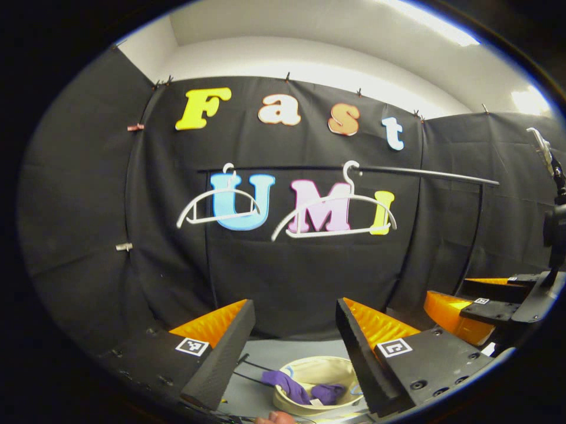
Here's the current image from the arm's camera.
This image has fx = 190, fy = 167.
Relative to the camera, the spot at (x=392, y=116) sits at a depth of 98.1 cm.
In camera coordinates, the spot at (x=203, y=155) has a depth of 86.4 cm.
The distance from the camera to the spot at (x=426, y=237) is 98.5 cm.
The spot at (x=367, y=210) has a depth from the camera of 100.9 cm.
The estimated depth of the spot at (x=423, y=126) from the camera is 100.1 cm.
The spot at (x=329, y=338) appears at a camera distance of 101.5 cm.
A straight line from the spot at (x=423, y=126) to the spot at (x=314, y=182) would be 107.4 cm long.
Measured from the camera, the spot at (x=314, y=182) is 93.9 cm away.
